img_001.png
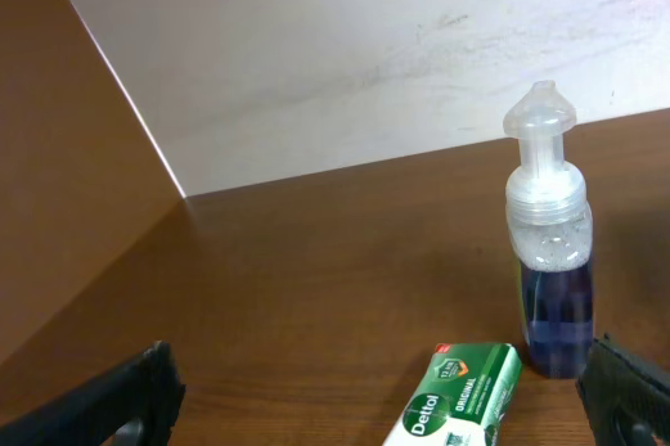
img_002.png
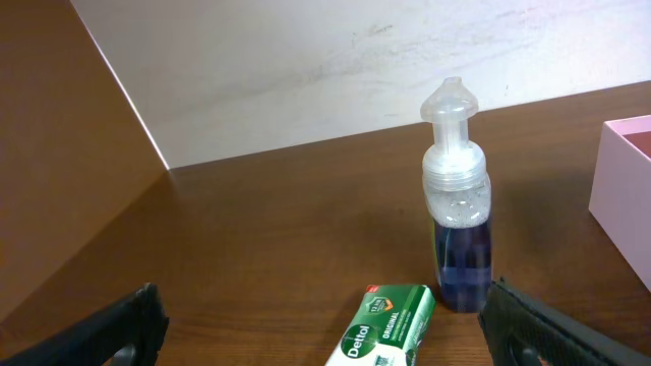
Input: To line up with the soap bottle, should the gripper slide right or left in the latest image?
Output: right
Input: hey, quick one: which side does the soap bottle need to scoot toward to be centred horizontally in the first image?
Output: left
